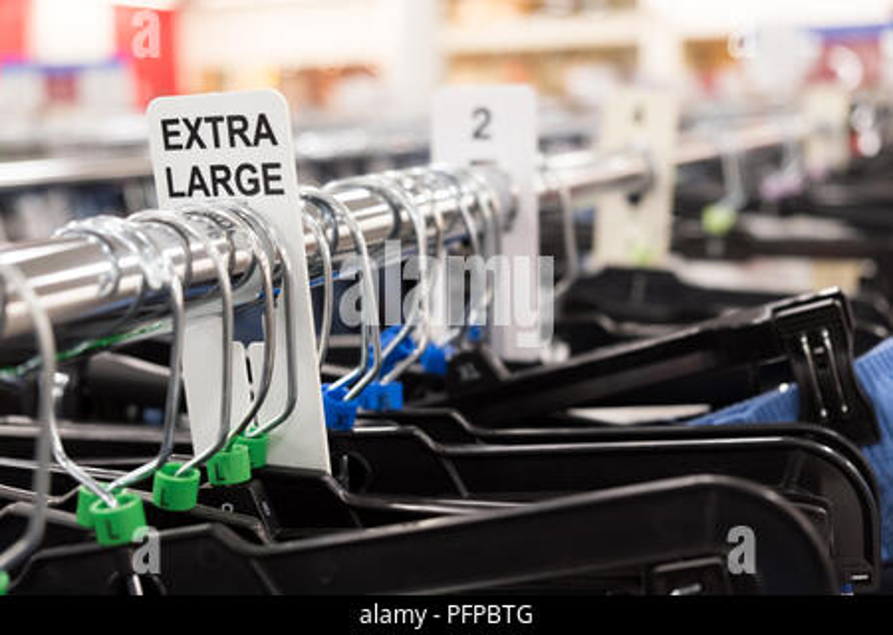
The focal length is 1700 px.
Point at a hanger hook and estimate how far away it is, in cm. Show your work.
Pixel: (225, 320)
Endpoints: (193, 219), (225, 445)
Span in the image = √((225 − 193)² + (445 − 219)²) = 228 px
Physical span ≈ 7.6 cm
Depth = focal length × physical span / span in the image = 1700 × 7.6 / 228 = 56.7 cm
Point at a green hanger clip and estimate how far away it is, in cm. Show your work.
Pixel: (118, 518)
Endpoints: (96, 534), (141, 501)
Span in the image = √((141 − 96)² + (534 − 501)²) = 56 px
Physical span ≈ 1.8 cm
Depth = focal length × physical span / span in the image = 1700 × 1.8 / 56 = 54.6 cm
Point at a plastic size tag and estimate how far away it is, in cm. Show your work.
Pixel: (270, 191)
Endpoints: (215, 96), (286, 465)
Span in the image = √((286 − 215)² + (465 − 96)²) = 376 px
Physical span ≈ 13.6 cm
Depth = focal length × physical span / span in the image = 1700 × 13.6 / 376 = 61.5 cm
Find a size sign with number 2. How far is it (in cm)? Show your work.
Pixel: (516, 157)
Endpoints: (481, 86), (532, 358)
Span in the image = √((532 − 481)² + (358 − 86)²) = 277 px
Physical span ≈ 13.9 cm
Depth = focal length × physical span / span in the image = 1700 × 13.9 / 277 = 85.3 cm
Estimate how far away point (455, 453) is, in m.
0.668
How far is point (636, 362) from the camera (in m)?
0.781
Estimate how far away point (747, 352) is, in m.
0.765
